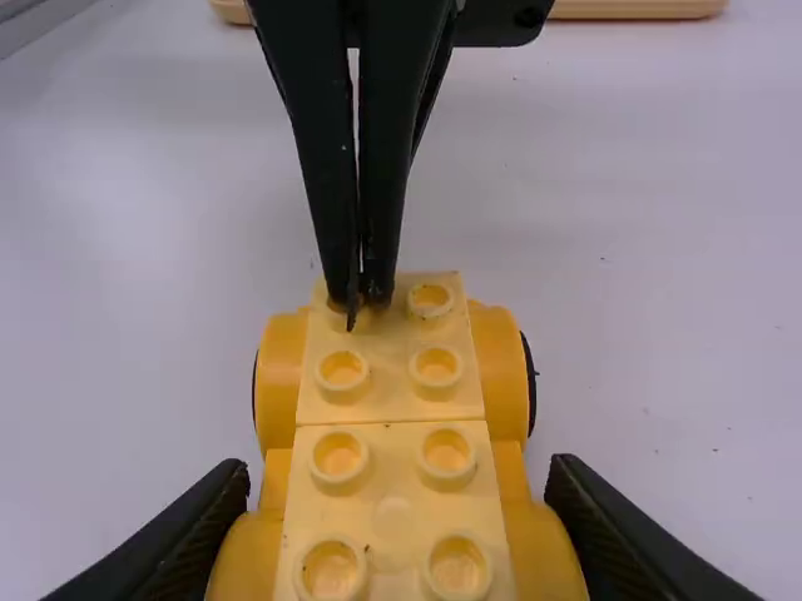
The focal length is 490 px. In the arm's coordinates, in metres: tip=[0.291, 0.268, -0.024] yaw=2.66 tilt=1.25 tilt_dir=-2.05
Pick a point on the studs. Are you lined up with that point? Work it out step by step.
Studs: pixel (436, 367)
Where the gripper would land if lowered straight down: (406, 486)
Error right in the picture ≈ 0.006 m
Error up in the picture ≈ 0.013 m
Picture right, in the arm's axes = (cos(yaw), sin(yaw)) = (cos(2.66), sin(2.66)) = (-0.886, 0.463)
Picture up, in the arm's axes = (-sin(yaw), cos(yaw)) = (-0.463, -0.886)
Move = error right × picture right + error up × picture up = 0.006 × (-0.886, 0.463) + 0.013 × (-0.463, -0.886) = (-0.011, -0.009) m
Goal = tip + move = (0.291, 0.268) + (-0.011, -0.009) = (0.280, 0.259) m
Distance to move = √((-0.011)² + (-0.009)²) = 0.014 m
Lined up (within 0.02 m)? 0.014 < 0.02, so yes
